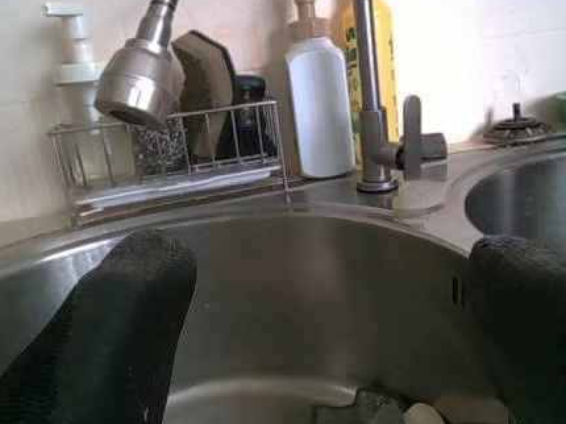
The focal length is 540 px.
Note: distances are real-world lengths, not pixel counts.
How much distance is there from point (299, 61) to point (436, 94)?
0.19 metres

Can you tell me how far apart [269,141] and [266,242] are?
3.93 inches

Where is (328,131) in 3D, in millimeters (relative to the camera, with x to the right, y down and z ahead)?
(42, -76, 498)

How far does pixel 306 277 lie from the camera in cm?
44.3

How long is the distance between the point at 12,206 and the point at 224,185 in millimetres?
205

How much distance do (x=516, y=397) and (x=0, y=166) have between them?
1.682 ft

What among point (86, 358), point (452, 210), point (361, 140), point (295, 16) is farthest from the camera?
point (295, 16)

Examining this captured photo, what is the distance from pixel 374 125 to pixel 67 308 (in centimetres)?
40.2

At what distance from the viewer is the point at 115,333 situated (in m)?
0.07

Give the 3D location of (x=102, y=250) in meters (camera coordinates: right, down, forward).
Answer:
(-0.144, 0.031, 0.432)

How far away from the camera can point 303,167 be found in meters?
0.51

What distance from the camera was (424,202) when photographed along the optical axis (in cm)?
42.9

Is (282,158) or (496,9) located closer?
(282,158)

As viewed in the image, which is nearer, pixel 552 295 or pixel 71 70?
pixel 552 295

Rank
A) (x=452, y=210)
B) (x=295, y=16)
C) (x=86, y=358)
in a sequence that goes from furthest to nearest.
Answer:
(x=295, y=16) → (x=452, y=210) → (x=86, y=358)

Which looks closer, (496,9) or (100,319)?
(100,319)

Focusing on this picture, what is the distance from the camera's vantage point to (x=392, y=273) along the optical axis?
39.0 centimetres

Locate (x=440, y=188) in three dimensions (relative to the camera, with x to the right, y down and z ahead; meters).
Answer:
(0.136, -0.020, 0.458)

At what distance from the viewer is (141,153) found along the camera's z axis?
0.47 metres

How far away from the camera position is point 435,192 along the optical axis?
44.8cm

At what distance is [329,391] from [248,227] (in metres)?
0.16

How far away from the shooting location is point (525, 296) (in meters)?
0.08

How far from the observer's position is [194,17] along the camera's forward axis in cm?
50.2
